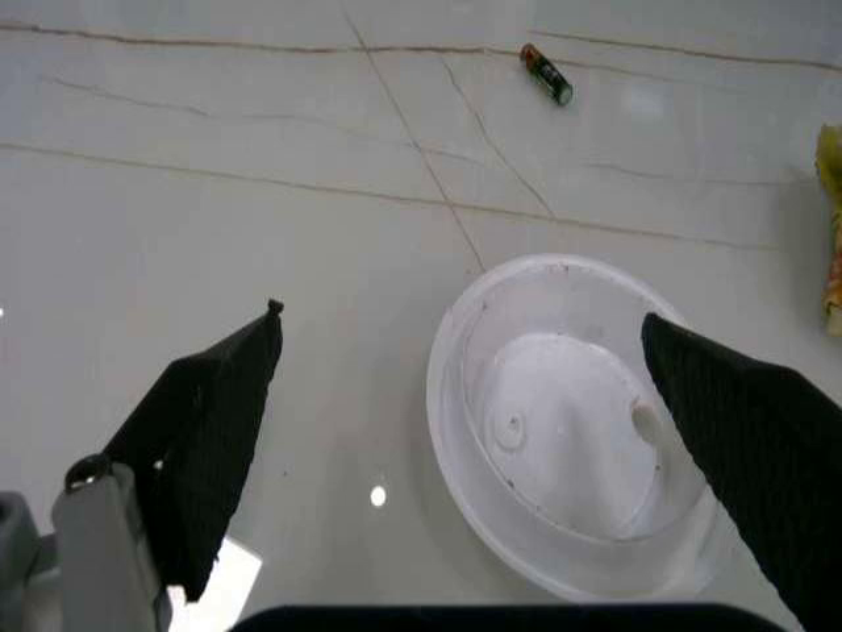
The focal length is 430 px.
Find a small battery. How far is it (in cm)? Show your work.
Position in the image: (540, 66)
Edge pixels: (522, 47), (569, 99)
Apparent span = sqrt((569 - 522)**2 + (99 - 47)**2) = 70 px
True span ~ 4.2 cm
Depth = focal length * true span / apparent span = 430 * 4.2 / 70 = 25.8 cm
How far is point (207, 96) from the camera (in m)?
0.24
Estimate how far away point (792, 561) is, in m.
0.07
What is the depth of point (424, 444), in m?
0.14
